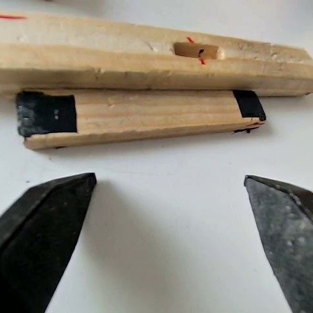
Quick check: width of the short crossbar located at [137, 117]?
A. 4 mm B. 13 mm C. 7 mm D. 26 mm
D
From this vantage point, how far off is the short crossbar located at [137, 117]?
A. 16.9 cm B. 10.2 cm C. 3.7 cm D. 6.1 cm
B
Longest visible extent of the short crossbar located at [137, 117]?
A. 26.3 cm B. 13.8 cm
B
